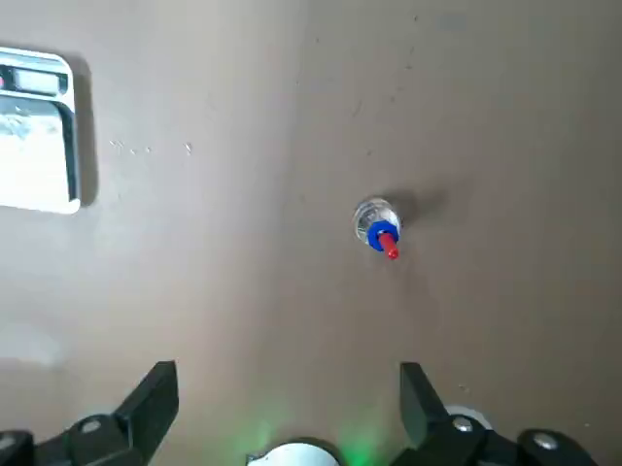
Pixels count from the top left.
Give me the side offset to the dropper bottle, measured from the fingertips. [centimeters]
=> 8.1 to the right
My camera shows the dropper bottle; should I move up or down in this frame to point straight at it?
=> up
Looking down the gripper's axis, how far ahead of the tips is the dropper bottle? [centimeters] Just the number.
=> 28.1
